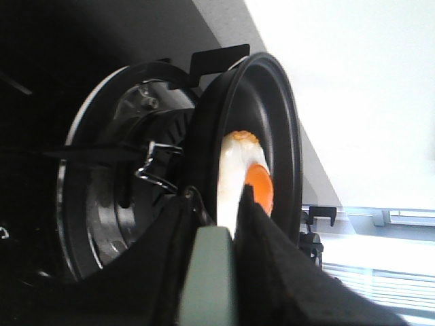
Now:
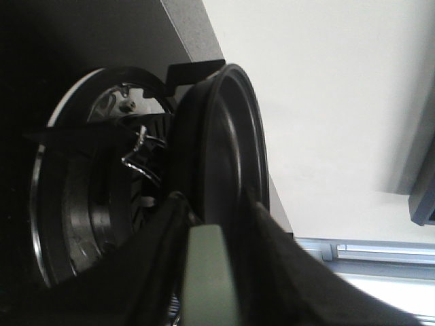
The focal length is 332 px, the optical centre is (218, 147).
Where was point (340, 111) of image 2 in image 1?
[389, 79]
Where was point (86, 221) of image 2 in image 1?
[114, 223]
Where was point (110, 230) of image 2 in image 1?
[135, 230]
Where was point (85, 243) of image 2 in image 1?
[116, 242]
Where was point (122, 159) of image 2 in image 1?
[136, 172]
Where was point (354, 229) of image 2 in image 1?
[406, 198]
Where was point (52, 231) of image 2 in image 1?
[80, 237]
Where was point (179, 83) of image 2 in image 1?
[204, 73]
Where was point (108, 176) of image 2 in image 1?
[131, 179]
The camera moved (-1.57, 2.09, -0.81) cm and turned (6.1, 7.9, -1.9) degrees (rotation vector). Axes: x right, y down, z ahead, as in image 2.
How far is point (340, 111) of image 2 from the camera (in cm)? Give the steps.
In image 1: (389, 79)
Lens distortion: small
With the camera's turn undone = (389, 79) rotated by (-6.1, -7.9, 1.9) degrees = (334, 123)
Shift in y = 123 - 111 = 12 px
Pixels from centre = 123 - 147 = -24 px
Depth = (focal length · move down - pixels from centre · move ahead) / shift = (332 · 2.09 - (-24) · (-0.81)) / 12 = (693.88 - 19.44) / 12 = 674.44 / 12 = 56.2 cm
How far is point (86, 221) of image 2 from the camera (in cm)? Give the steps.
In image 1: (114, 223)
Lens distortion: small
With the camera's turn undone = (114, 223) rotated by (-6.1, -7.9, 1.9) degrees = (53, 262)
Shift in y = 262 - 221 = 41 px
Pixels from centre = 262 - 147 = 115 px
Depth = (focal length · move down - pixels from centre · move ahead) / shift = (332 · 2.09 - 115 · (-0.81)) / 41 = (693.88 - (-93.15)) / 41 = 787.03 / 41 = 19.2 cm
